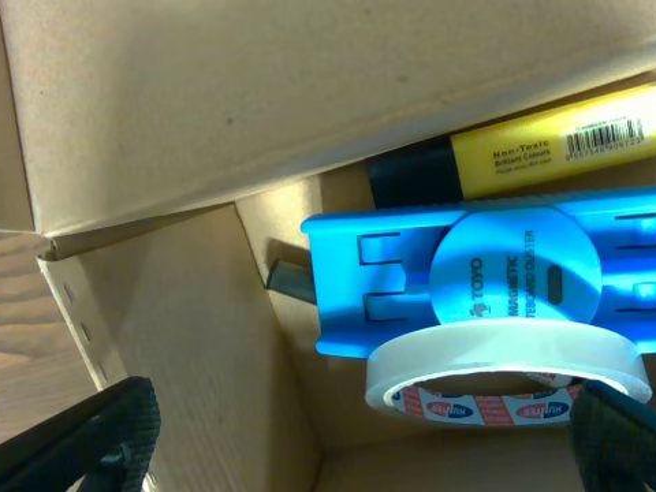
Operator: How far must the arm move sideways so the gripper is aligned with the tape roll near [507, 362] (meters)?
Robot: 0.039 m to the right
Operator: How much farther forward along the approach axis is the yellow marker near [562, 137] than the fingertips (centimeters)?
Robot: around 8.4 cm
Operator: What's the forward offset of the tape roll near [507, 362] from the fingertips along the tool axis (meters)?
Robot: around 0.019 m
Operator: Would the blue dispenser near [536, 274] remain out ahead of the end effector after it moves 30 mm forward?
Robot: yes
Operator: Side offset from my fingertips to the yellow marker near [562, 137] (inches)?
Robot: 2.8 in to the right
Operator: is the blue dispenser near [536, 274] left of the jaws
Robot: no
